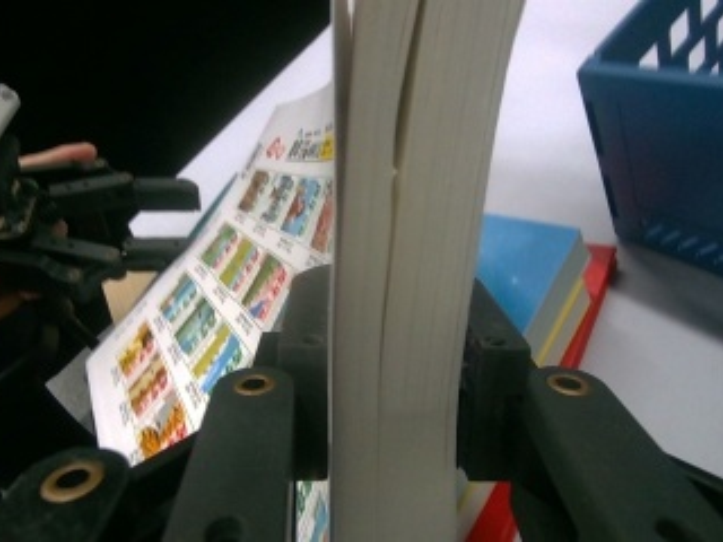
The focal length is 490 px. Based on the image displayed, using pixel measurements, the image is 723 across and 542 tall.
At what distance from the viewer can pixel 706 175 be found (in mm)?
159

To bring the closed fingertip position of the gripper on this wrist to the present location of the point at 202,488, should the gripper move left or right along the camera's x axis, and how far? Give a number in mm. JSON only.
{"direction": "left", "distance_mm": 20}

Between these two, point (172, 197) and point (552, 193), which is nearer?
point (552, 193)

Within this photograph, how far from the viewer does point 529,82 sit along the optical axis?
1.022 ft

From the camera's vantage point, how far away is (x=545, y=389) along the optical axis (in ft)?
0.24

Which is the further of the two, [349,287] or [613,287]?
[613,287]

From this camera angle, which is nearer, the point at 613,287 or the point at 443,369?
the point at 443,369

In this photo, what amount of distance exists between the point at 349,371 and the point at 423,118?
34 mm

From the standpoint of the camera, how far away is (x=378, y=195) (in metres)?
0.06

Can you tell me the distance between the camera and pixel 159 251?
0.28 meters

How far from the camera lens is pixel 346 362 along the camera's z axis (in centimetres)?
6.7

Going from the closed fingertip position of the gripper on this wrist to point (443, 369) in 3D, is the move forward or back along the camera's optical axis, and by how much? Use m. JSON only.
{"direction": "back", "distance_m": 0.043}

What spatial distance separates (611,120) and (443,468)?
0.478ft

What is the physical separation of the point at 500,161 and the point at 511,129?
0.083 ft

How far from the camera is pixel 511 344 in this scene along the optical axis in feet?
0.25

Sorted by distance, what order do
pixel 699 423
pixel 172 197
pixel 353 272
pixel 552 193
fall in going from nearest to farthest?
pixel 353 272 < pixel 699 423 < pixel 552 193 < pixel 172 197

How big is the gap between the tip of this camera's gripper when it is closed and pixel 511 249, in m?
0.10

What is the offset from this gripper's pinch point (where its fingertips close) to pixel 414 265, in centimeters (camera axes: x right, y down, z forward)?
(0.4, -0.7, -4.7)

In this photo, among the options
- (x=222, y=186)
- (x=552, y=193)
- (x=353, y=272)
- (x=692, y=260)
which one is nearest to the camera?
(x=353, y=272)

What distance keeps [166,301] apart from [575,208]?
8.33 inches

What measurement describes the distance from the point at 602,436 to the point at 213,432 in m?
0.05

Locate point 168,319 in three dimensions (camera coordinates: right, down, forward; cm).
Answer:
(-9.7, 2.4, 24.3)

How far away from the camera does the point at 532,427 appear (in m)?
0.07

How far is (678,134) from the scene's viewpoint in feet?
0.51

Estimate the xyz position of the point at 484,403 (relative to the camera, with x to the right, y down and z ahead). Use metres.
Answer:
(0.019, 0.020, 0.076)

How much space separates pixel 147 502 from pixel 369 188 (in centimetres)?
4.8

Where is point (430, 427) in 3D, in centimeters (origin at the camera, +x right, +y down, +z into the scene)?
(1.0, 2.3, 7.1)
